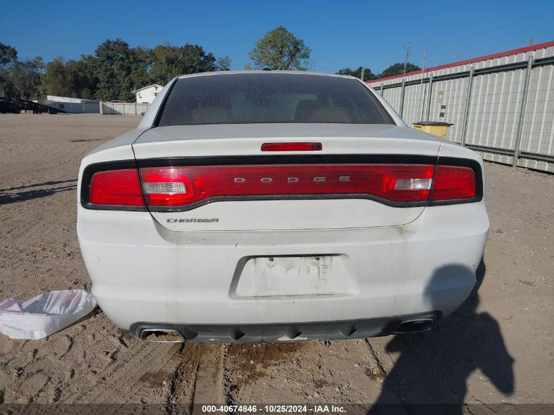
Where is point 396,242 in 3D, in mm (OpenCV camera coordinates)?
(521, 151, 1771)

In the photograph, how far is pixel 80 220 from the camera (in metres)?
1.84

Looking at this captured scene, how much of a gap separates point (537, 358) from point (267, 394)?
5.42 feet

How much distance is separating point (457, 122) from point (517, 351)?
11.1 metres

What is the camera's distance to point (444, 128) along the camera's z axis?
1006cm

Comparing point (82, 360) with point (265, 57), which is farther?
point (265, 57)

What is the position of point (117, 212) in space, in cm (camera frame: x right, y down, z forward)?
(-69, 2, 176)

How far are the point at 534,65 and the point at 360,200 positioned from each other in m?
9.65

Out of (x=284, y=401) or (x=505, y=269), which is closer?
(x=284, y=401)

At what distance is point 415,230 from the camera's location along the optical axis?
182cm

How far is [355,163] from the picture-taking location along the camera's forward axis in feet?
5.81

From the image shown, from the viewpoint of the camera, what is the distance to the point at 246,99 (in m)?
2.60

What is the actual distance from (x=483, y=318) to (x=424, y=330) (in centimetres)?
120

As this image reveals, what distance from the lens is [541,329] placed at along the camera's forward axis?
277 centimetres

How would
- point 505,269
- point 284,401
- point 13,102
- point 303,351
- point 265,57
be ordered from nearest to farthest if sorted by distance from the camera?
point 284,401
point 303,351
point 505,269
point 13,102
point 265,57

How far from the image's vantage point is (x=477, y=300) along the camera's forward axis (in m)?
3.18

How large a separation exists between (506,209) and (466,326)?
3.80 m

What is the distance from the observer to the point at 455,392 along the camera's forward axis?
6.99 feet

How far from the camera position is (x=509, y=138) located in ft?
33.0

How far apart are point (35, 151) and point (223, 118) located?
486 inches

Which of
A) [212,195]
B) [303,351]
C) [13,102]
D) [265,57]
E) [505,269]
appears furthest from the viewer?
[265,57]

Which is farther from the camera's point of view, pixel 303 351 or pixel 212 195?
pixel 303 351

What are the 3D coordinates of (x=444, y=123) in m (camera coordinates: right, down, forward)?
(4.07, -2.04, 9.91)
